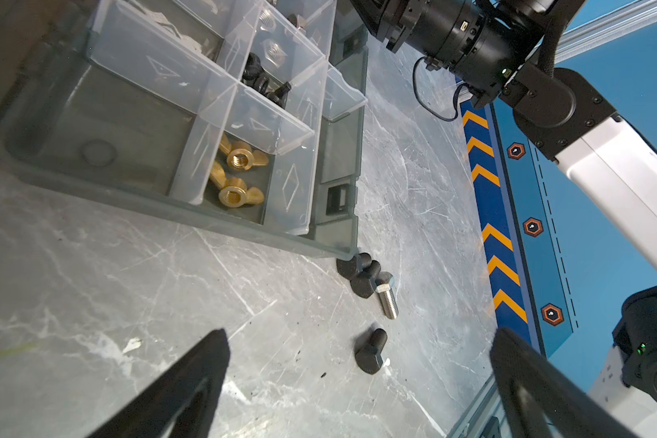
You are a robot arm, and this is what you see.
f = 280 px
From the camera's view, the silver screw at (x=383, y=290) is located, with respect to the hand, on the right.
Horizontal side of the fingertips where the black bolt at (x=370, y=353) appears: right
Gripper direction (vertical, image) to get closer to the black bolt: down.
